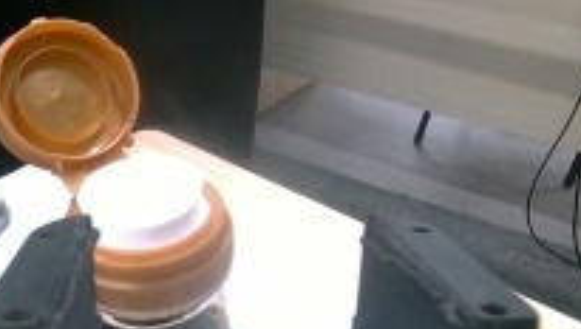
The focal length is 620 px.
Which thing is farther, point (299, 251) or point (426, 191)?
point (426, 191)

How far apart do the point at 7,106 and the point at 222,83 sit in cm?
134.0

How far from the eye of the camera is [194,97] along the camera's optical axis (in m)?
1.415

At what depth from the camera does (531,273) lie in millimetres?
1561

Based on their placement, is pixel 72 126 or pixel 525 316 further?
pixel 72 126

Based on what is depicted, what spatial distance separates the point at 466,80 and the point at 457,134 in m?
0.532

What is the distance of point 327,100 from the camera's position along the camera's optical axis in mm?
2280

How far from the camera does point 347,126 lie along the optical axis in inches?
84.15

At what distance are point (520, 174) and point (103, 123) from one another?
1.848 meters

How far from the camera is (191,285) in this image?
0.436 feet

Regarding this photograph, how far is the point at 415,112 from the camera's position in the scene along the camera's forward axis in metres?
2.203

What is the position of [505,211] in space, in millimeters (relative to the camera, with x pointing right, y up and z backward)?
(549, -128, -1731)

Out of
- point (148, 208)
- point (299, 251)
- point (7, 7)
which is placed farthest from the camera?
point (7, 7)

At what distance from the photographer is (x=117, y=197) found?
0.443 feet

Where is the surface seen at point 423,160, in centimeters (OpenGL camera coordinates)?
(38.5, 0.7, -195.3)

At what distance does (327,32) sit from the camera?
1.719m

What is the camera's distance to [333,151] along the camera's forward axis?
2.004 metres

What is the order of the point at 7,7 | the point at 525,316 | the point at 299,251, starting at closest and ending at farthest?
the point at 525,316
the point at 299,251
the point at 7,7

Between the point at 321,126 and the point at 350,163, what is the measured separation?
0.248 m

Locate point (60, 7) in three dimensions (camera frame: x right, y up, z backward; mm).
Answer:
(-404, 279, -1060)

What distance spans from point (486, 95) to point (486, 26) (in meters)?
0.158

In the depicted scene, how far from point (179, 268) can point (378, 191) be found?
1.716 meters
